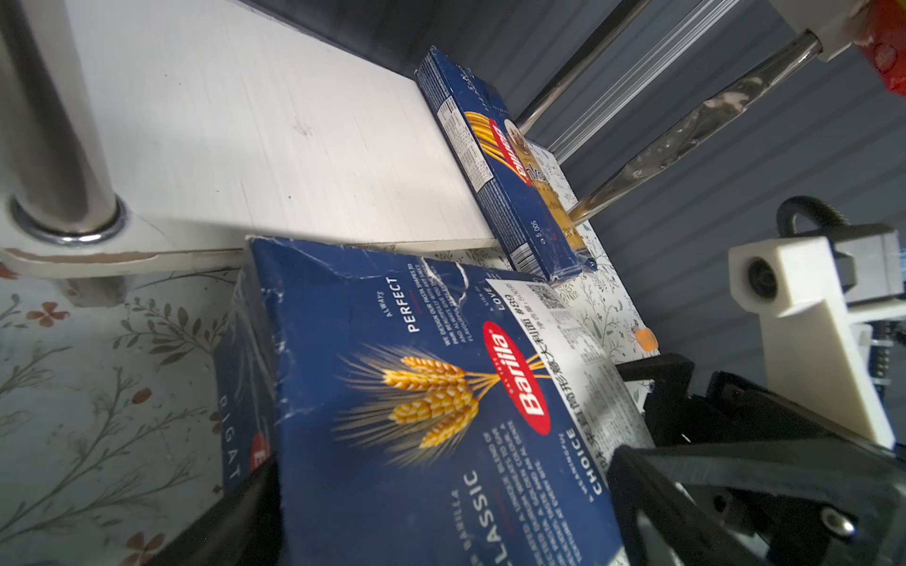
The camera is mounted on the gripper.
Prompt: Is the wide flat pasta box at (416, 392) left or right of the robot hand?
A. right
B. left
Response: B. left

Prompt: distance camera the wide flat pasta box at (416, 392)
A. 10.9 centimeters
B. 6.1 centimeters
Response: A. 10.9 centimeters

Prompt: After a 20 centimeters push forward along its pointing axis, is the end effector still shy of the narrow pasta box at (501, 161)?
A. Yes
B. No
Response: A. Yes

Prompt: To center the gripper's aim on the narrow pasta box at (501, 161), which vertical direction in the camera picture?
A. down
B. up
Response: B. up

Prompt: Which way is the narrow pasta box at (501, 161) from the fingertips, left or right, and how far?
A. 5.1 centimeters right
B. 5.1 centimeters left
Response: A. 5.1 centimeters right

